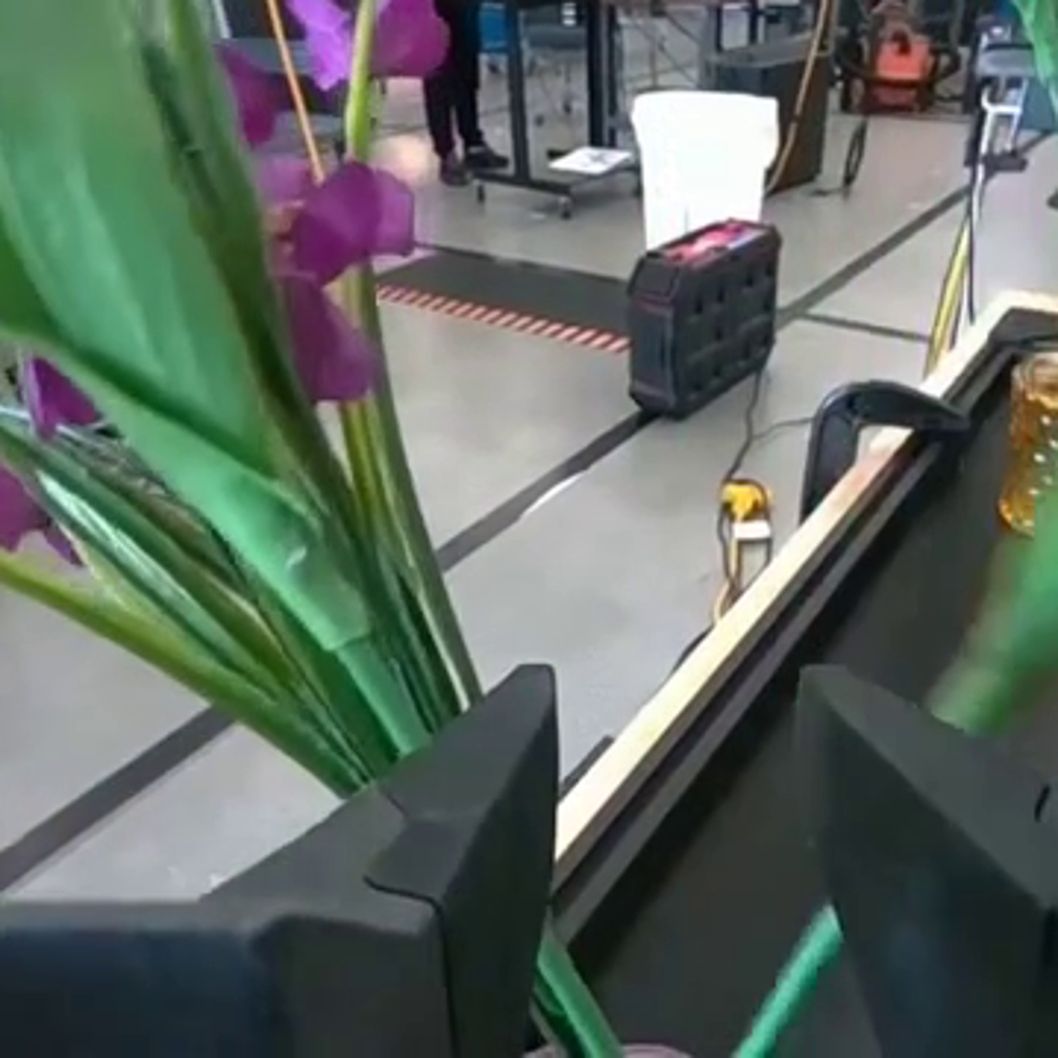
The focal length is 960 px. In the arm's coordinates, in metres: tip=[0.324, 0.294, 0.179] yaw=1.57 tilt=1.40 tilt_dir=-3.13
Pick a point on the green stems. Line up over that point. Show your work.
Green stems: at (383, 589)
Spot straight below the gripper: below the image
Gap right in the image ≈ -0.039 m
Gap up in the image ≈ 0.021 m
Image right, in the arm's axes = (cos(yaw), sin(yaw)) = (cos(1.57), sin(1.57)) = (0.001, 1.000)
Image up, in the arm's axes = (-sin(yaw), cos(yaw)) = (-1.000, 0.001)
Move = gap right × image right + gap up × image up = -0.039 × (0.001, 1.000) + 0.021 × (-1.000, 0.001) = (-0.021, -0.039) m
New position = tip + move = (0.324, 0.294) + (-0.021, -0.039) = (0.303, 0.255) m
Length of the move = √((-0.021)² + (-0.039)²) = 0.044 m
Already lined up (within 0.02 m)? 0.044 ≥ 0.02, so no
